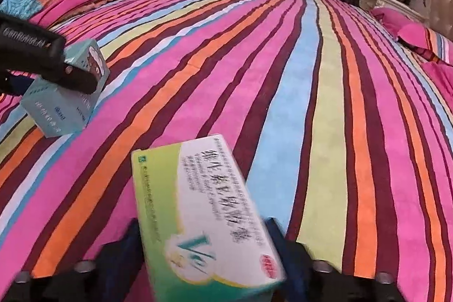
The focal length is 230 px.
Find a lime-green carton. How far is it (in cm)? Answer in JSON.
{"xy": [209, 249], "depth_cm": 8.6}
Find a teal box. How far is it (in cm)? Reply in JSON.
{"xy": [62, 111], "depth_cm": 14.6}
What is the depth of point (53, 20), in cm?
39.3
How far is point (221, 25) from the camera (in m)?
0.302
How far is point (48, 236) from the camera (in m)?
0.112
